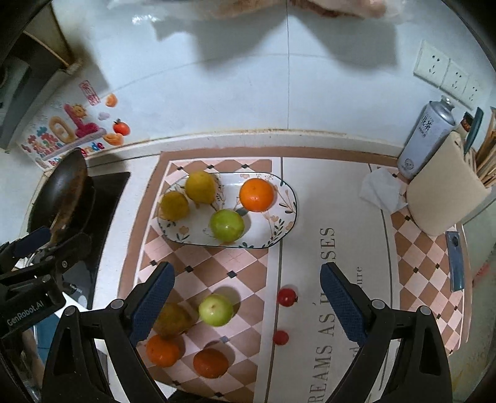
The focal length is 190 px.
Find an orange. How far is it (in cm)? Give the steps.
Position in the image: (257, 192)
Edges: (239, 195), (274, 195)
Span in the image = 274 - 239 = 35 px
Actual span ≈ 6.2 cm
Distance = focal length · actual span / span in the image = 190 · 6.2 / 35 = 33.7 cm
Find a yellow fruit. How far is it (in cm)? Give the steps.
Position in the image: (200, 183)
Edges: (198, 202), (202, 171)
Span in the image = √((202 - 198)² + (202 - 171)²) = 31 px
Actual span ≈ 6.2 cm
Distance = focal length · actual span / span in the image = 190 · 6.2 / 31 = 38.0 cm
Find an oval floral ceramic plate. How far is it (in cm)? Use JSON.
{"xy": [266, 228], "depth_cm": 35.2}
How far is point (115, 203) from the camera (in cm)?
43.9
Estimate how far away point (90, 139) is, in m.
0.445
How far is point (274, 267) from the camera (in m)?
0.326
